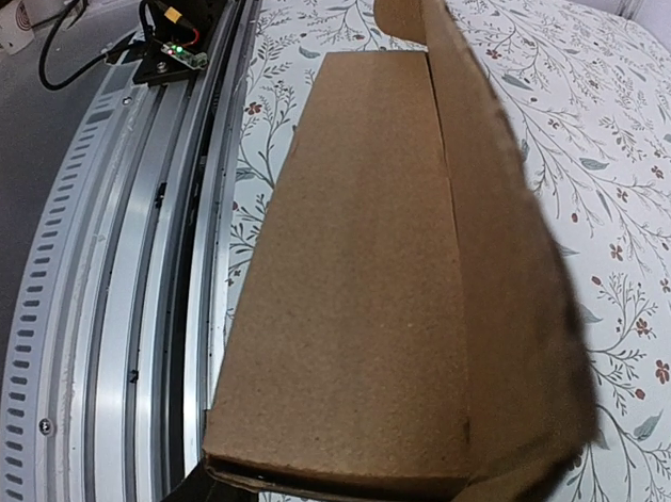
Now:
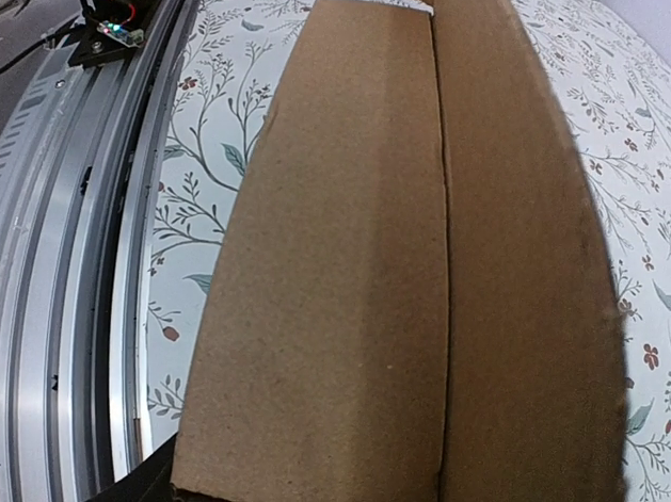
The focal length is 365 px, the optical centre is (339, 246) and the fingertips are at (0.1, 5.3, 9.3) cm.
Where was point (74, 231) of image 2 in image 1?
[151, 241]
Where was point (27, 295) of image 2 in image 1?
[106, 298]
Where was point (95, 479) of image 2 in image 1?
[166, 463]
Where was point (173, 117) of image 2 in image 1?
[241, 141]
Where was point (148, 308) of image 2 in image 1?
[226, 314]
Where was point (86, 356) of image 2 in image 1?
[163, 354]
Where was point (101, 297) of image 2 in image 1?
[177, 302]
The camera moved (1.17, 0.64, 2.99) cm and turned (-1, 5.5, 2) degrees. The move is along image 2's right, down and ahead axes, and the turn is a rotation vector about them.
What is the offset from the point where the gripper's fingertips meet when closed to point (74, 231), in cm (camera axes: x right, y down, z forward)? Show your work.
Match in image 1: (151, 241)
Lens distortion: too large to triangulate
Depth by eye ~ 17.3 cm
Right of the camera ~ -15.5 cm
Down from the camera ~ -0.8 cm
Offset = (right, down, depth) - fingertips = (-15.5, -0.8, 17.3) - (0.1, 5.3, 9.3) = (-15.6, -6.1, 8.0) cm
Between the fingers? no
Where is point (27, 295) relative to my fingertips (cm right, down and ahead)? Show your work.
Match in image 1: (106, 298)
Lens distortion: too large to triangulate
Depth by eye ~ 15.1 cm
Right of the camera ~ -17.6 cm
Down from the camera ~ 2.8 cm
Offset = (right, down, depth) - fingertips = (-17.6, 2.8, 15.1) - (0.1, 5.3, 9.3) = (-17.7, -2.5, 5.8) cm
Between the fingers? no
